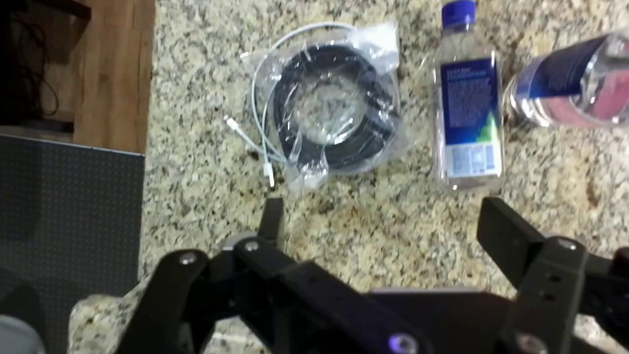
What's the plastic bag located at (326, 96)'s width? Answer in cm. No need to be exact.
About 16 cm, judging by the image.
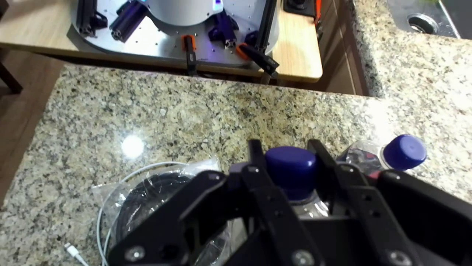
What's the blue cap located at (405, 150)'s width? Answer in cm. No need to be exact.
About 3 cm, judging by the image.
